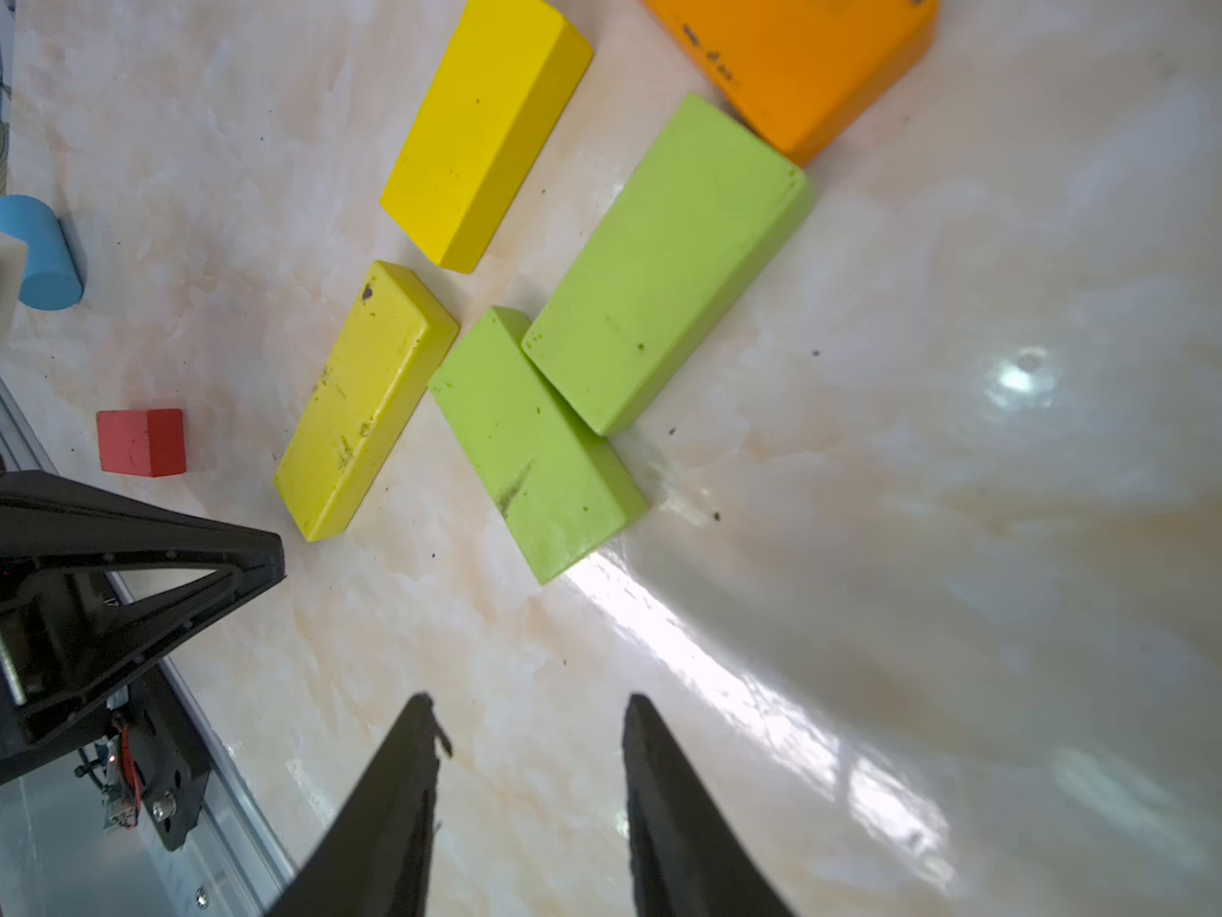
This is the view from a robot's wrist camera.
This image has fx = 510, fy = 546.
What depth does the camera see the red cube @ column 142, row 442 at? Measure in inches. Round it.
Roughly 10 inches.
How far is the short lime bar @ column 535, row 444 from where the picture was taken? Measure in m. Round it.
Roughly 0.12 meters.
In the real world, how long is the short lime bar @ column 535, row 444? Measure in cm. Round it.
Somewhere around 6 centimeters.
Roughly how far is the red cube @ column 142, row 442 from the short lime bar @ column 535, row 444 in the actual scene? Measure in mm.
I'd say 220 millimeters.
